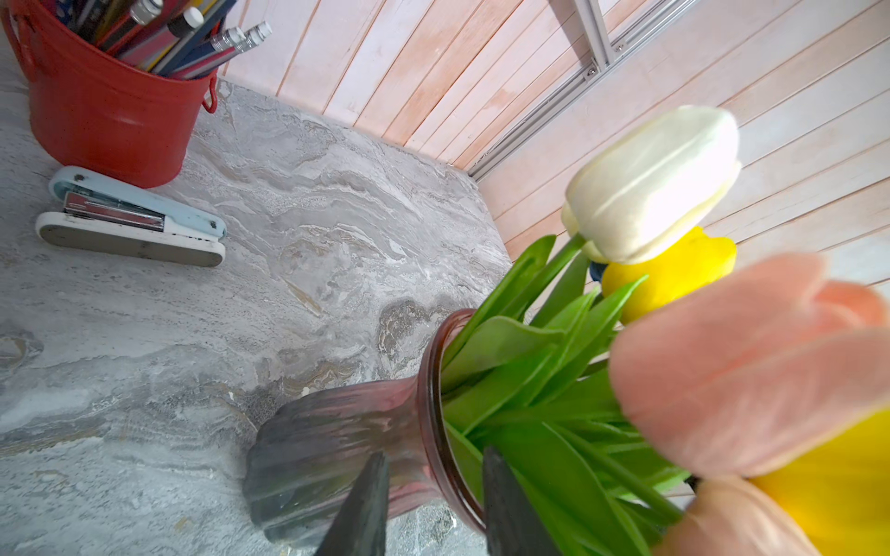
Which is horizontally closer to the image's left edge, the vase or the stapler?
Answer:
the stapler
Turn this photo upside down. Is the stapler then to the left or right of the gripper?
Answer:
right
